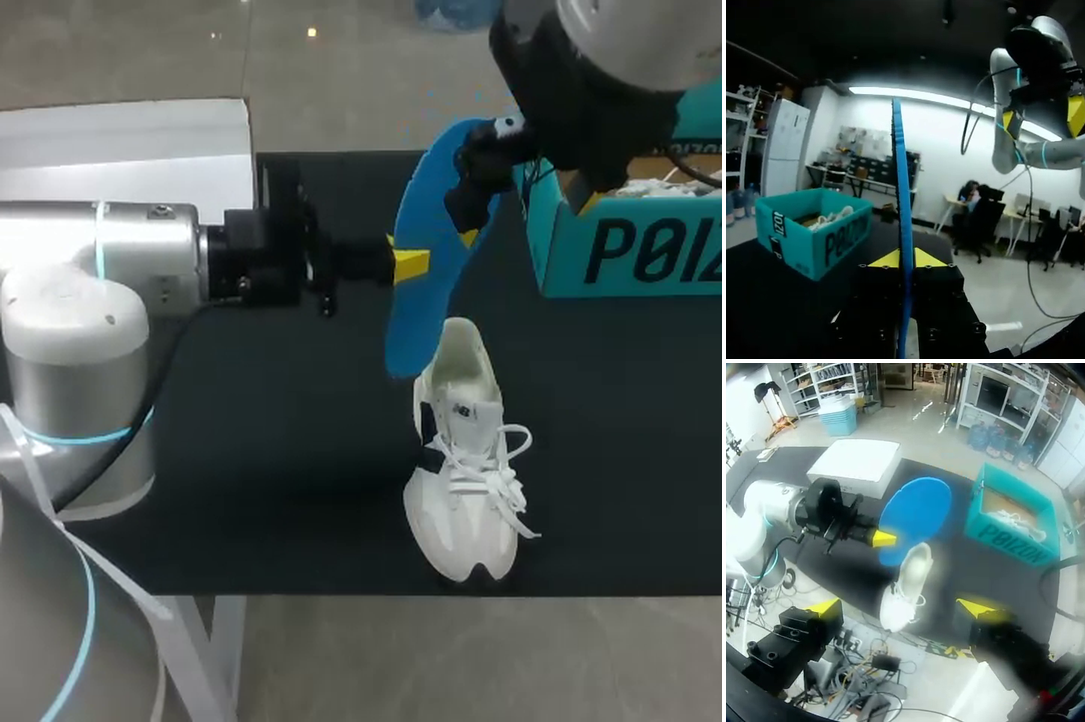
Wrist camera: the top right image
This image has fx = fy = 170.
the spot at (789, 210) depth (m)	0.53
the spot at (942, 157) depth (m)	3.12
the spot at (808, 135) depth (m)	2.98
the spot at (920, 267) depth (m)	0.08
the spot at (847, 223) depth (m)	0.49
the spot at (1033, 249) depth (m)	2.41
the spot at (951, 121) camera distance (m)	3.07
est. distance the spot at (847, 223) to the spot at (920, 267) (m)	0.46
